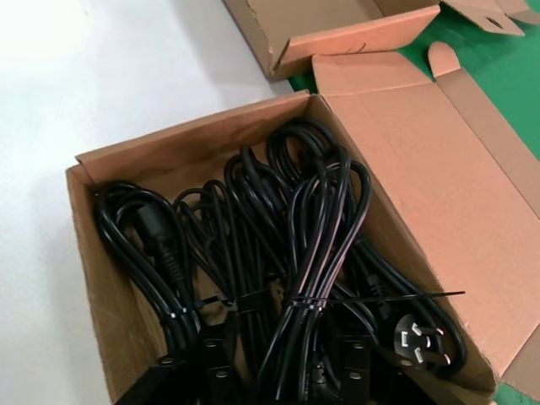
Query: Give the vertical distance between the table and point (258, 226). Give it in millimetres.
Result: 33 mm.
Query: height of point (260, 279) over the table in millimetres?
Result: 26 mm.
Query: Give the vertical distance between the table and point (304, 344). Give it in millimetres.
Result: 63 mm.
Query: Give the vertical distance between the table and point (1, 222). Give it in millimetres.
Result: 0 mm.
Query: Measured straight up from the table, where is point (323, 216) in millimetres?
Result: 72 mm.
